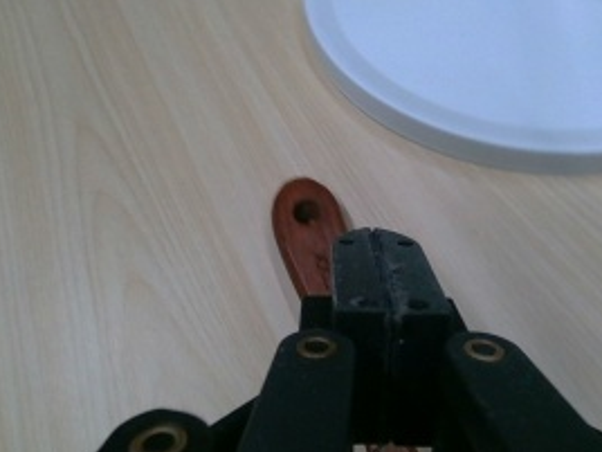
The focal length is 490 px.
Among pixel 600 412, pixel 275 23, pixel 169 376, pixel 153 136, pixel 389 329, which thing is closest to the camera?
pixel 389 329

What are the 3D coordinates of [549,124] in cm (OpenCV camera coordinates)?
(8.8, -3.6, 17.0)

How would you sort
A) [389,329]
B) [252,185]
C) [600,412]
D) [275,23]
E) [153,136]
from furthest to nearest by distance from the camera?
[275,23] > [153,136] > [252,185] > [600,412] > [389,329]

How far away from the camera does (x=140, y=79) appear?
0.228 metres

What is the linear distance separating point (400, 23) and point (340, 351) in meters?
0.179

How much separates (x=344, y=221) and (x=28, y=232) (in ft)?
0.404

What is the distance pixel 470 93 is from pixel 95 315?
15.8 centimetres

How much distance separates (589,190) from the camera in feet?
0.551

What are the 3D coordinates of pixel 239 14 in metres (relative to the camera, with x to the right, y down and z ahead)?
(-0.030, -0.105, 0.244)

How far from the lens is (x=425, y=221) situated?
0.170m

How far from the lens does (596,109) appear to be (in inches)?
6.71

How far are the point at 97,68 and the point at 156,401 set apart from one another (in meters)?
0.163

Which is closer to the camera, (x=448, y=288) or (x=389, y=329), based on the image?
(x=389, y=329)

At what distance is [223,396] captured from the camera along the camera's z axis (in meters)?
0.150

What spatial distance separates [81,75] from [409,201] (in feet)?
0.548

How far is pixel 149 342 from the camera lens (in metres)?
0.162

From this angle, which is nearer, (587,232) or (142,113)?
(587,232)

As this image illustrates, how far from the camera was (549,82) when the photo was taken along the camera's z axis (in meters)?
0.180

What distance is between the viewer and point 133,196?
194mm

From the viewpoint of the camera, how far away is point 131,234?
0.606 feet

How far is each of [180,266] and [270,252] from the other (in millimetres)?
32

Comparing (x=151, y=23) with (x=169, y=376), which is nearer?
(x=169, y=376)

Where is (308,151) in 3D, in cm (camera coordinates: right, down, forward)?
(0.3, -2.9, 19.4)
